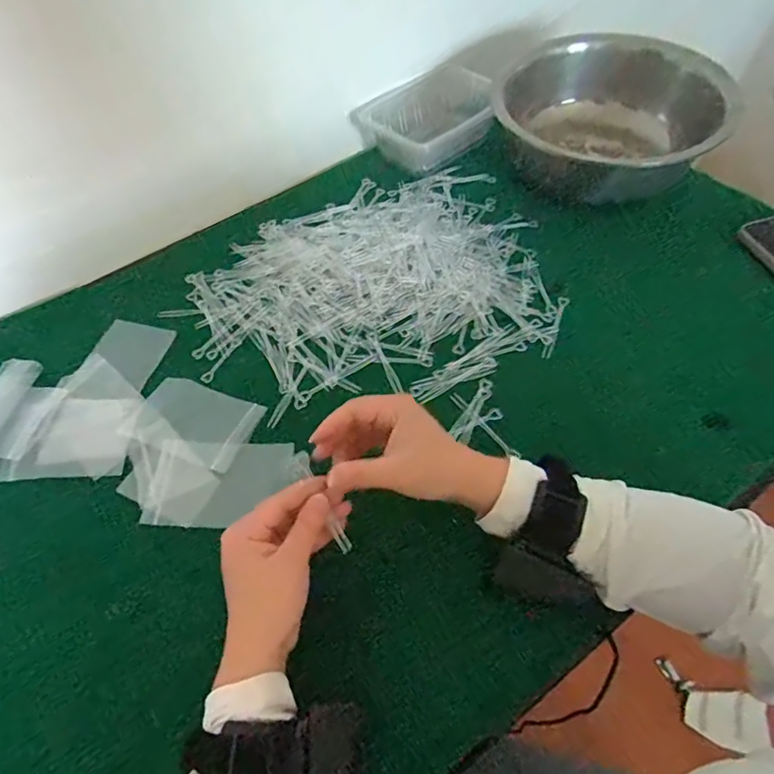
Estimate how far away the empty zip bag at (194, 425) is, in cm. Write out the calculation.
Edge pixels: (142, 407), (247, 440)
Actual span ≈ 10.5 cm
Apparent span = √((247 − 142)² + (440 − 407)²) = 110 px
Focal length ≈ 520 px
Distance = focal length × actual span ÷ apparent span = 520 × 10.5 ÷ 110 = 49.6 cm
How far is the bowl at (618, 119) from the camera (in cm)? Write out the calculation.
Edge pixels: (493, 106), (742, 106)
Actual span ≈ 31.1 cm
Apparent span = 742 − 493 = 249 px
Distance = focal length × actual span ÷ apparent span = 520 × 31.1 ÷ 249 = 64.9 cm
